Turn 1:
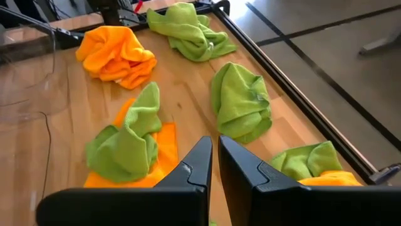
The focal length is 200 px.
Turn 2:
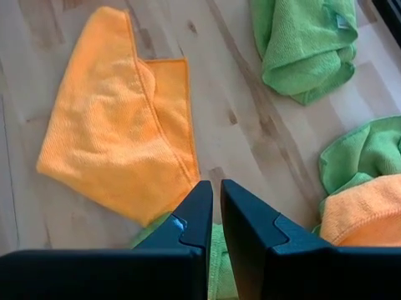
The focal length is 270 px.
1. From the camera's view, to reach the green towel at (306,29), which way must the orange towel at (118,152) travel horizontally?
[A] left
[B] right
[B]
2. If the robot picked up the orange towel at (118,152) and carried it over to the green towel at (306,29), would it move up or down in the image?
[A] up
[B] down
[A]
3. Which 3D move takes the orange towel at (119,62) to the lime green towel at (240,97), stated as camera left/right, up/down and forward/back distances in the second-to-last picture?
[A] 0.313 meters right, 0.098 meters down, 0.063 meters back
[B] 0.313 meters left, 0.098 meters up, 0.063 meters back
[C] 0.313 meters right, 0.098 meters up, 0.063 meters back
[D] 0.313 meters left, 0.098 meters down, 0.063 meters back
[A]
